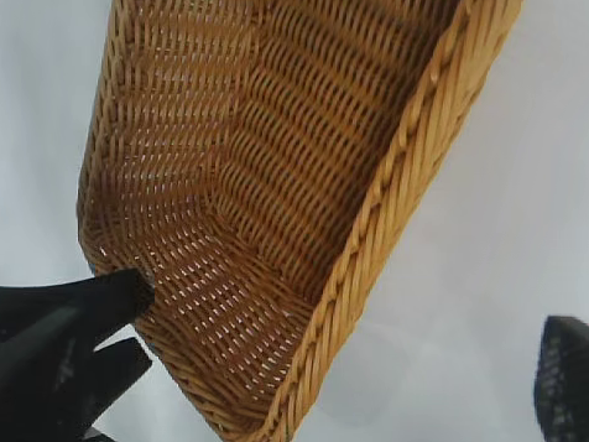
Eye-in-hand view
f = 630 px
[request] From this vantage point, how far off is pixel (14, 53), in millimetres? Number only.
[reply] 558
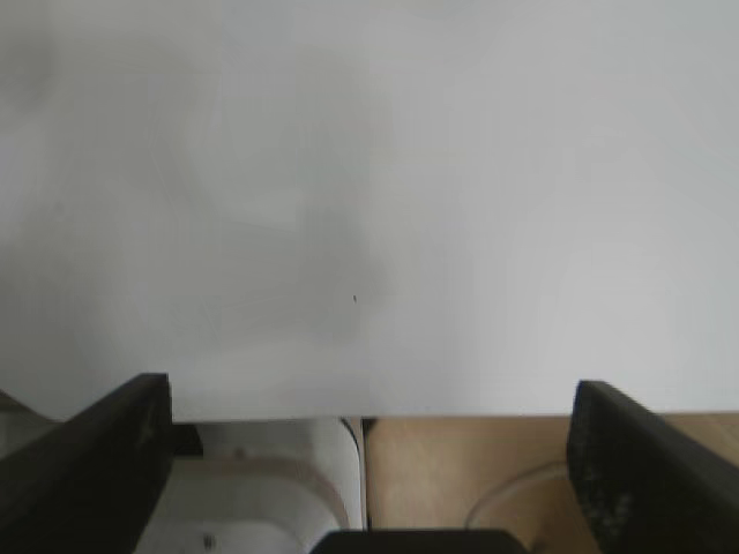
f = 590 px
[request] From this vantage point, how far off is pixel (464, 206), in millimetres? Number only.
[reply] 276
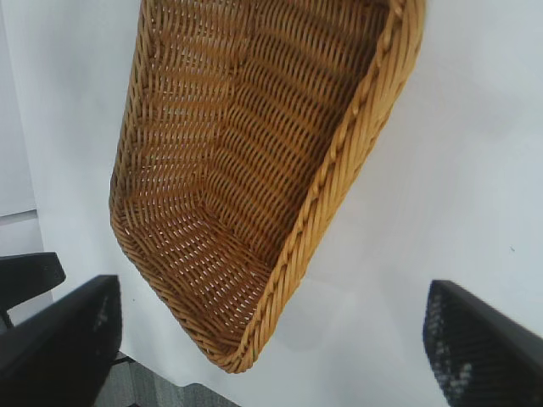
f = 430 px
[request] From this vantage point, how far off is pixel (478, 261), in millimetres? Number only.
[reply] 257
